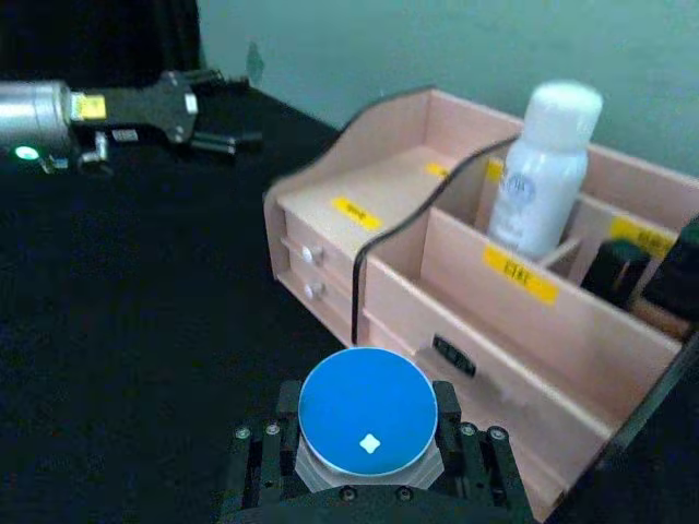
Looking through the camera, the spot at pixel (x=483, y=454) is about 13 cm away.
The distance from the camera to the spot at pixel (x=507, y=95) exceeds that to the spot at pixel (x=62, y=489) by 19 cm.
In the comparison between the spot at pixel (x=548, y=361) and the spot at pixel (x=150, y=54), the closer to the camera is the spot at pixel (x=548, y=361).
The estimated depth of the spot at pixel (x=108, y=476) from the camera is 26 cm.
